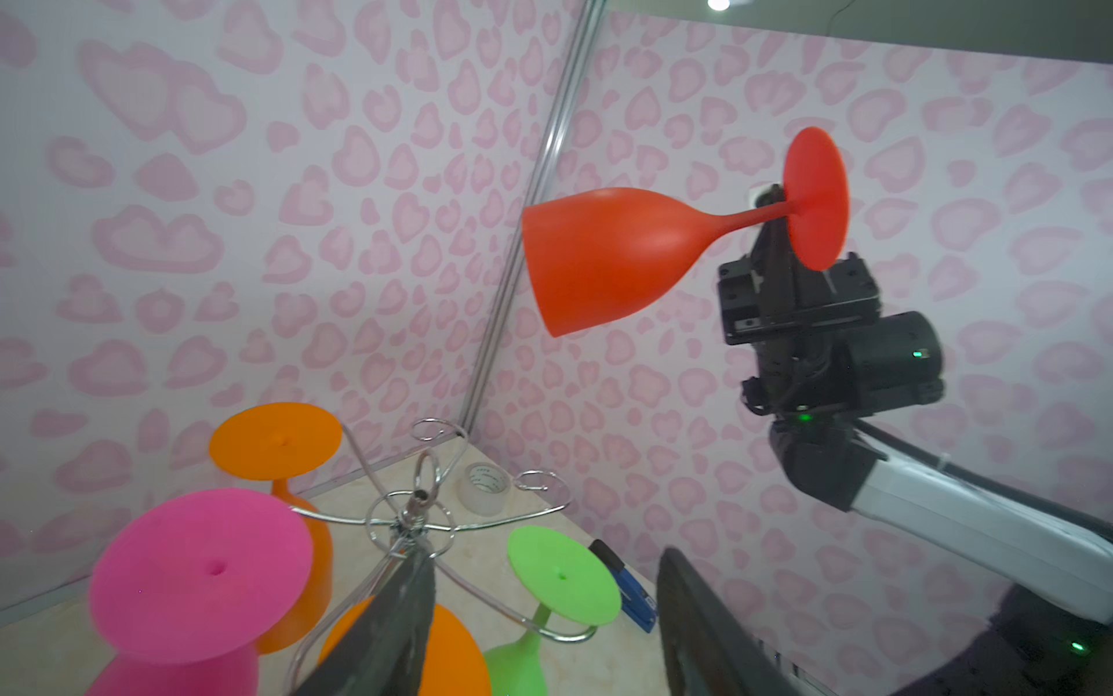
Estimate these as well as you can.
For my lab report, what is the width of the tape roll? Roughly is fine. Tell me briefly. The real width of the tape roll is roughly 10 cm.
